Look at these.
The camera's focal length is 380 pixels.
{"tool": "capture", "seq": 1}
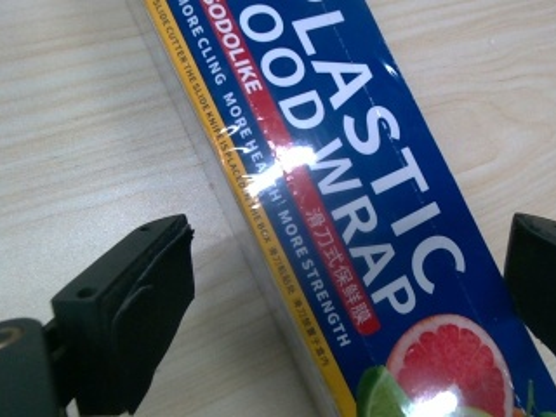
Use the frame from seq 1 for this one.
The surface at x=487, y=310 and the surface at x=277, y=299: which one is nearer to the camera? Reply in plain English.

The surface at x=487, y=310 is closer to the camera.

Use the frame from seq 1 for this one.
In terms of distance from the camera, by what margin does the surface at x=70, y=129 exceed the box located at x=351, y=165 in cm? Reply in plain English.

Estimated 4.5cm.

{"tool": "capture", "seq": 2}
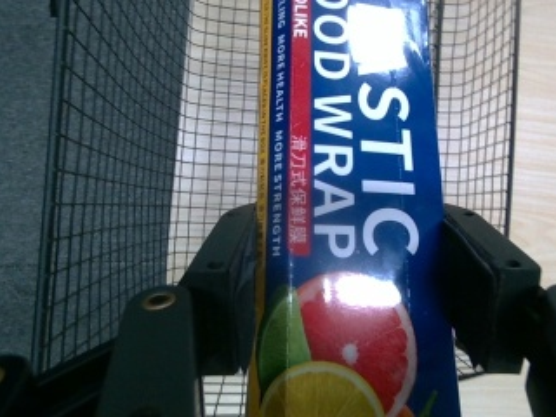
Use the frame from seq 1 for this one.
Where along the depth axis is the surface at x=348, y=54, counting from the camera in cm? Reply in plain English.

Looks like 9.0cm.

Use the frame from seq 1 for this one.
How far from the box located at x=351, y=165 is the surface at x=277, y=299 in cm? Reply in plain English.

They're about 6.3cm apart.

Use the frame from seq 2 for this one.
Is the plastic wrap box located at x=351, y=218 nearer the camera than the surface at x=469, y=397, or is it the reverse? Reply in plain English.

The plastic wrap box located at x=351, y=218 is in front.

